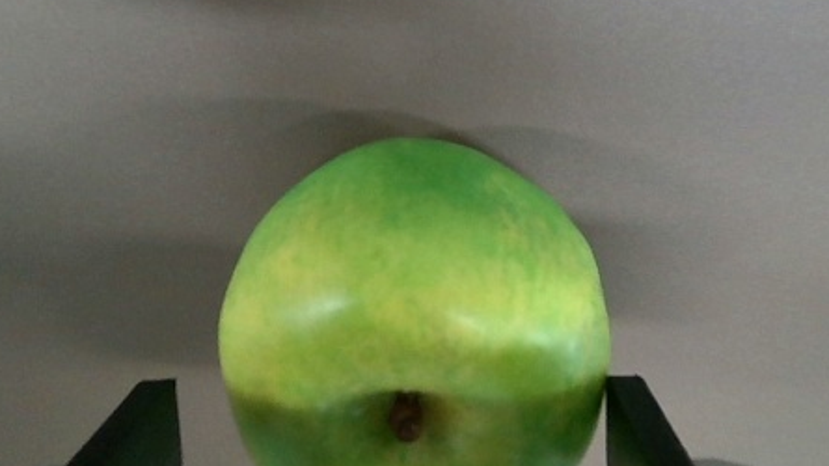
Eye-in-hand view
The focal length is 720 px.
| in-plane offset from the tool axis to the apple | right: 0.7 centimeters / up: 2.5 centimeters |
